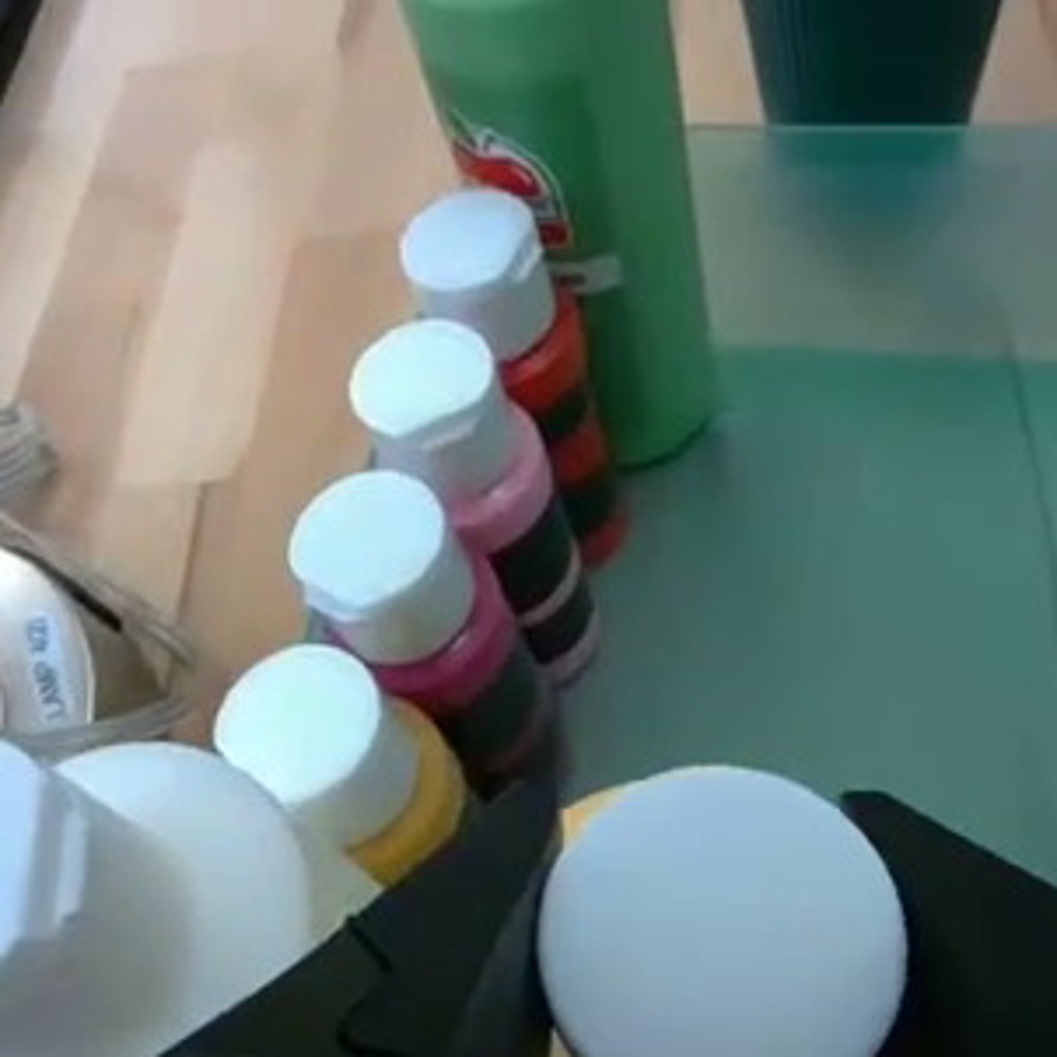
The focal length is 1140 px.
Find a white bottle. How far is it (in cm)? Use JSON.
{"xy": [33, 911], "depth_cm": 9.4}
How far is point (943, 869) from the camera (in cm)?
8.6
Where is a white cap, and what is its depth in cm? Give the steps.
Position in the image: (474, 271)
Edges: (450, 192), (506, 358)
Apparent size = sqrt((506 - 450)^2 + (358 - 192)^2) = 175 px
Physical size: about 3.3 cm
Distance = focal length * physical size / apparent size = 1140 * 3.3 / 175 = 21.5 cm
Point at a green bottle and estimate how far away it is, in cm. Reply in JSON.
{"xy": [554, 82], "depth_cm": 20.2}
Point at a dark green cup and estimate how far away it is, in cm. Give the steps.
Position in the image: (873, 61)
Edges: (754, 61), (985, 61)
Apparent size = 985 - 754 = 231 px
Physical size: about 5.9 cm
Distance = focal length * physical size / apparent size = 1140 * 5.9 / 231 = 29.1 cm
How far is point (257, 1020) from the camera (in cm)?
6.3
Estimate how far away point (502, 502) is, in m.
0.213
